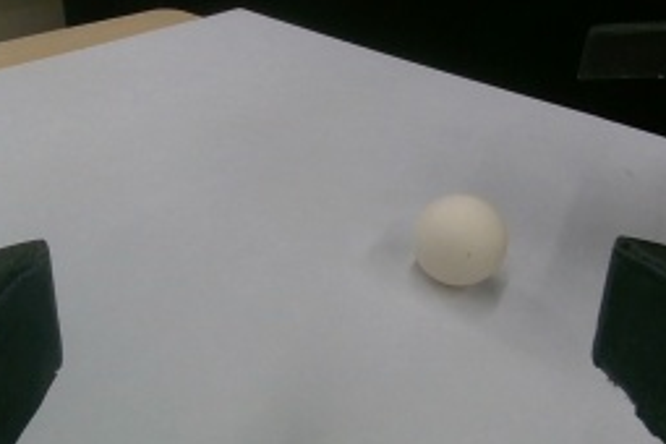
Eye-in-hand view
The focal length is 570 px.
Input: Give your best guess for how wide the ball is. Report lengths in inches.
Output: 1.5
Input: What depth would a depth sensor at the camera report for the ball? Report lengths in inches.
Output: 9.2
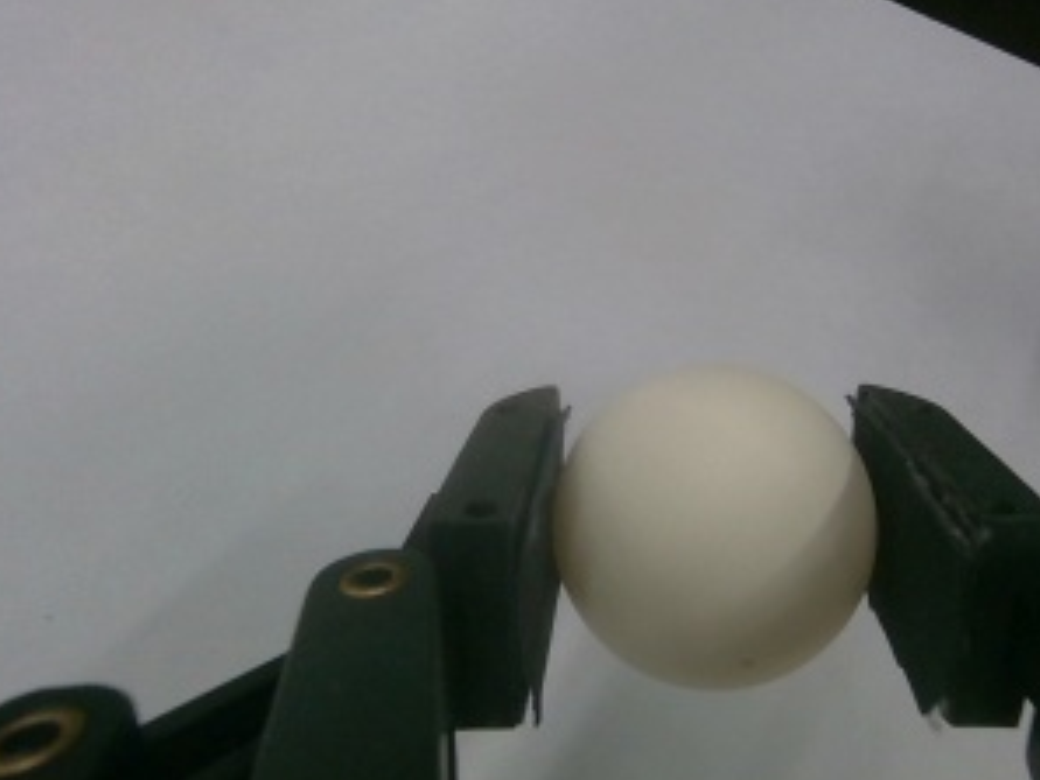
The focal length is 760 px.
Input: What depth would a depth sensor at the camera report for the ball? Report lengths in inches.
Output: 2.7
